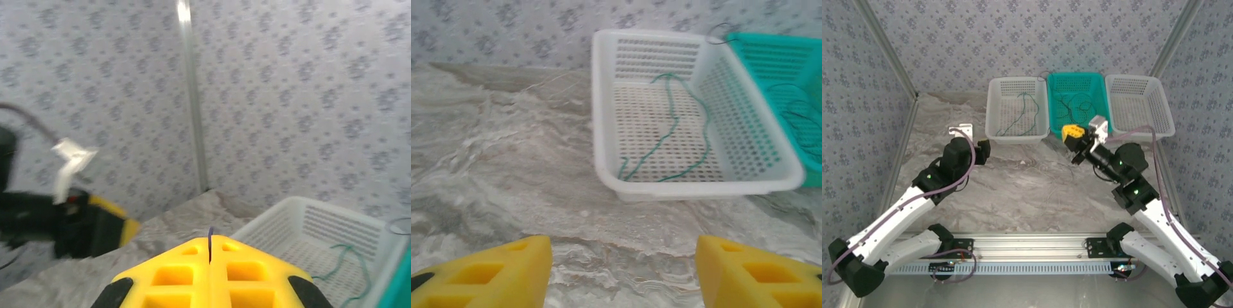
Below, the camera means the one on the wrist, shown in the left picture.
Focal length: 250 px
If I'm looking through this camera, how far away is the point at (307, 260)? [mm] Answer in a sentence. Answer: The depth is 581 mm.
How far is the point at (10, 161) from where the picture was taken? [mm] Answer in a sentence. Answer: The depth is 240 mm.
Could you estimate how far the point at (391, 141) is from the camera? [mm] Answer in a sentence. Answer: It's roughly 507 mm from the lens.
Guess how far the point at (339, 40) is from the lens. [mm] Tell me briefly. Answer: About 528 mm from the camera.
Estimate how far the point at (10, 161) lies from the point at (391, 141) in the physical scene. [mm] Answer in a sentence. Answer: I'd say 629 mm.
The point at (166, 52) — depth? [mm] Tell me briefly. Answer: Estimated at 839 mm.
How far into the scene is the point at (363, 205), counting from the camera? [mm] Tell me briefly. Answer: 587 mm from the camera.
